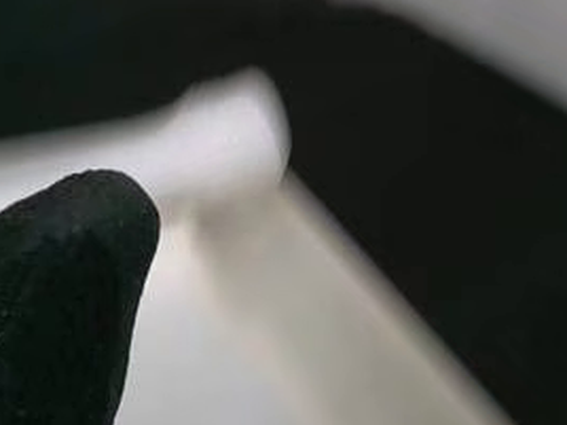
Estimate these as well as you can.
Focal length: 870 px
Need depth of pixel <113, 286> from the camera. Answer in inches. About 3.4 inches from the camera.
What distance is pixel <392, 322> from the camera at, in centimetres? 29.7 centimetres from the camera.
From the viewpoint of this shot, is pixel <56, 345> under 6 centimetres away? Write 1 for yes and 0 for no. 0
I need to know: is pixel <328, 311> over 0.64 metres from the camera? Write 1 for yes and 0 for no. 0
